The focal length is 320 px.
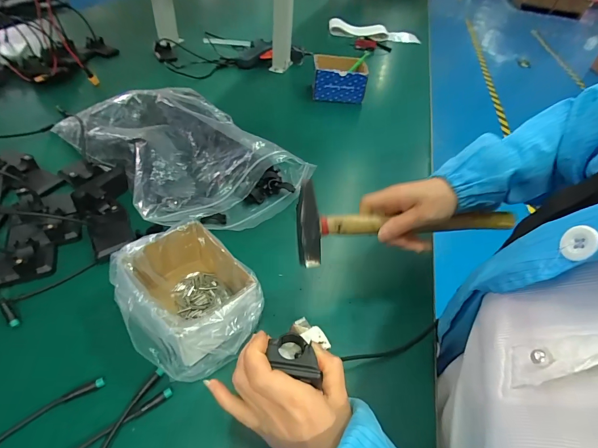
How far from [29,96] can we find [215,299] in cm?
68.6

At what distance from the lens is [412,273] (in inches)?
19.99

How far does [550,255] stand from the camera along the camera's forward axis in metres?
0.188

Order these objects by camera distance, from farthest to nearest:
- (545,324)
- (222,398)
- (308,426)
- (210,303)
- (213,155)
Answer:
(213,155) > (210,303) > (222,398) > (308,426) > (545,324)

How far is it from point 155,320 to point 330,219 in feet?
0.642

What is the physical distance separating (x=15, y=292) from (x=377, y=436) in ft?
1.351

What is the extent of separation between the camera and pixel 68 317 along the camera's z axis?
35.7 centimetres

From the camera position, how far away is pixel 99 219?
43.2cm

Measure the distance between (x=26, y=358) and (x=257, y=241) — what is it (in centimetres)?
27.7

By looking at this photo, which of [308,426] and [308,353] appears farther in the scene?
[308,353]

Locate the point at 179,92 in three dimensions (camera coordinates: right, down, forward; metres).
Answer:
(-0.234, -0.257, 0.639)

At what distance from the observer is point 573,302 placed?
0.188m

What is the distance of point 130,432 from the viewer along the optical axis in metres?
0.285

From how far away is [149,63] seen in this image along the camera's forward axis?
2.916ft

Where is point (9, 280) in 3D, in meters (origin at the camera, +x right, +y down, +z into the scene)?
(-0.332, 0.066, 0.374)

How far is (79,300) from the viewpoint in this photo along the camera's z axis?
1.222ft

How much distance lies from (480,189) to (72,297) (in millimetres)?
473

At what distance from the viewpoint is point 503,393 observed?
0.196 m

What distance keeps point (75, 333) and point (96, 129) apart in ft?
1.126

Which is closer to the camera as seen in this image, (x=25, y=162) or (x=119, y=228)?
(x=119, y=228)

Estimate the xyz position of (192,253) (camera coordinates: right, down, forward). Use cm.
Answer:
(-13.4, 3.7, 40.9)

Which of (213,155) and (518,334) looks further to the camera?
(213,155)

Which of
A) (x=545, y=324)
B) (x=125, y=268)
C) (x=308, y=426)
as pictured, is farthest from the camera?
(x=125, y=268)
